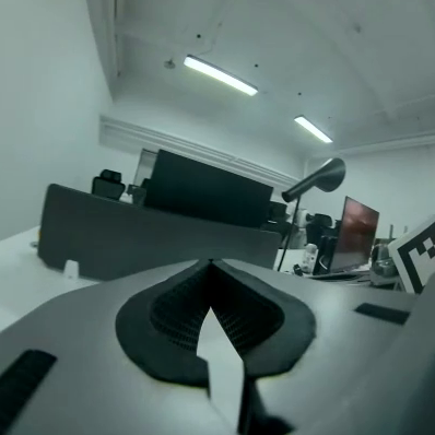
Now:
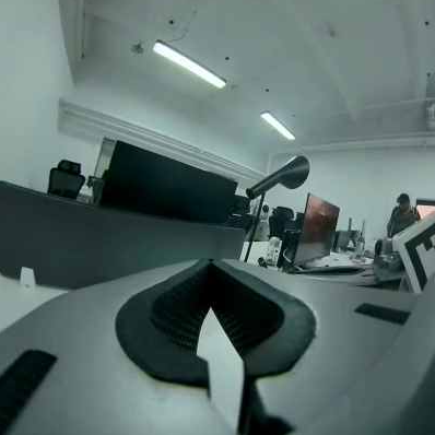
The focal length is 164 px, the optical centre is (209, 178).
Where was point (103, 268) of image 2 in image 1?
[142, 264]
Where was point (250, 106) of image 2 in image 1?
[283, 111]
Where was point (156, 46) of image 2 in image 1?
[187, 60]
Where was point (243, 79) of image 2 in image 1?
[274, 84]
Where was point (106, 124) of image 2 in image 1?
[144, 136]
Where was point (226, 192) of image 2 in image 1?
[261, 197]
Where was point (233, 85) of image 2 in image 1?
[264, 92]
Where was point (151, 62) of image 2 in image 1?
[183, 76]
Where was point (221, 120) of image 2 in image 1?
[254, 127]
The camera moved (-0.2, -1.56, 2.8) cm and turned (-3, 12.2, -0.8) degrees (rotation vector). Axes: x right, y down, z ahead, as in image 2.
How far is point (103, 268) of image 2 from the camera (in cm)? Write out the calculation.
Match in image 1: (142, 264)
Lens distortion: too large to triangulate
Estimated depth ~ 36.9 cm
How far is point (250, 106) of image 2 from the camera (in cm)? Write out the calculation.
Match in image 1: (283, 111)
Lens distortion: too large to triangulate
Estimated depth ~ 362.9 cm
